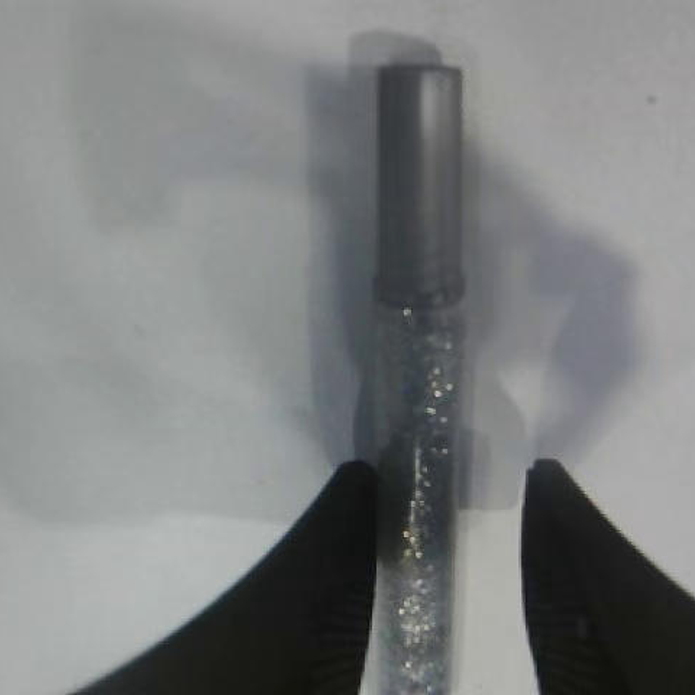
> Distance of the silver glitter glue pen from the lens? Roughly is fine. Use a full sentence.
Looking through the camera, the silver glitter glue pen is about 4 in away.
